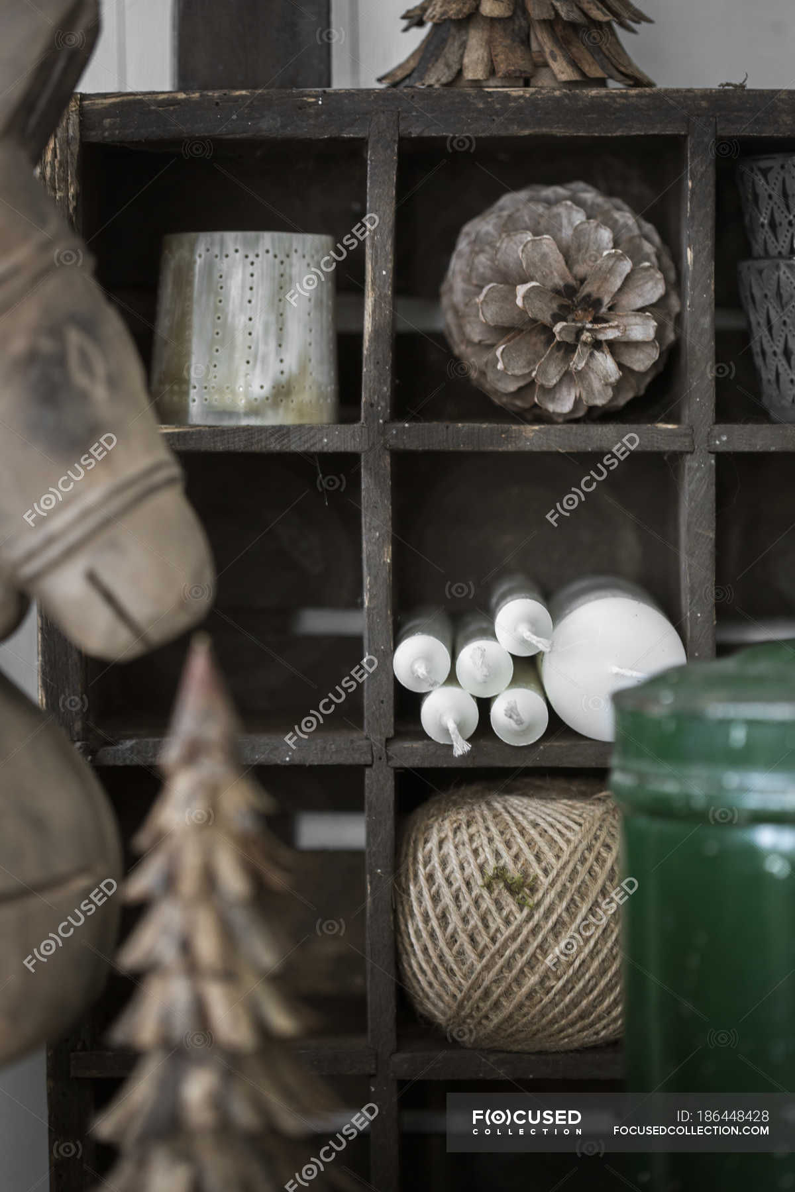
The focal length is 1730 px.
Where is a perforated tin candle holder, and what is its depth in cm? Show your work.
Pixel: (246, 329)
Edges: (243, 422), (250, 232)
Span in pixels = √((250 - 243)² + (422 - 232)²) = 190 px
Real span ≈ 7.5 cm
Depth = focal length · real span / span in pixels = 1730 · 7.5 / 190 = 68.3 cm
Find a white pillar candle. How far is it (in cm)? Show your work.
Pixel: (603, 649)
Edges: (570, 726), (633, 584)
Span in pixels = √((633 - 570)² + (726 - 584)²) = 155 px
Real span ≈ 6.0 cm
Depth = focal length · real span / span in pixels = 1730 · 6.0 / 155 = 67.0 cm
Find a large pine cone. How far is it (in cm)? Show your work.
Pixel: (560, 302)
Edges: (479, 216), (644, 390)
Span in pixels = √((644 - 479)² + (390 - 216)²) = 240 px
Real span ≈ 9.4 cm
Depth = focal length · real span / span in pixels = 1730 · 9.4 / 240 = 67.8 cm
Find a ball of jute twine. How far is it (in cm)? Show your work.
Pixel: (496, 928)
Edges: (503, 789), (525, 1049)
Span in pixels = √((525 - 503)² + (1049 - 789)²) = 261 px
Real span ≈ 10.0 cm
Depth = focal length · real span / span in pixels = 1730 · 10.0 / 261 = 66.3 cm
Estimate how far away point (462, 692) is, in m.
0.667
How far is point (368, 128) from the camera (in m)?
0.675
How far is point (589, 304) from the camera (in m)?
0.675
